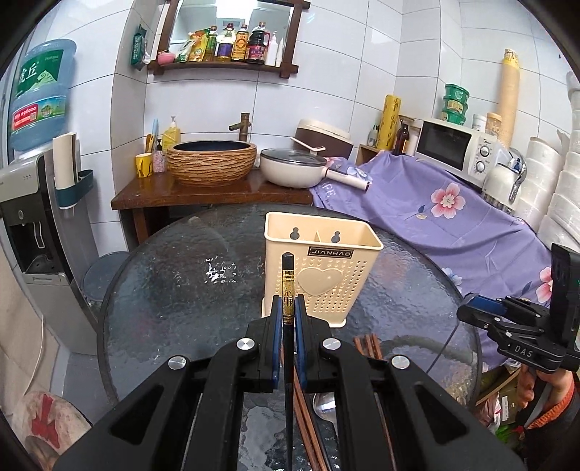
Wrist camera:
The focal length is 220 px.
(1) Which one is less deep in the scene, the spot at 375,97 or the spot at 445,217?
Solution: the spot at 445,217
(2) Along the viewing direction, how far away is the spot at 140,212? A rough figure will do.
Solution: approx. 70 cm
(3) The spot at 454,180 and the spot at 285,231: which one is nearer to the camera?
Solution: the spot at 285,231
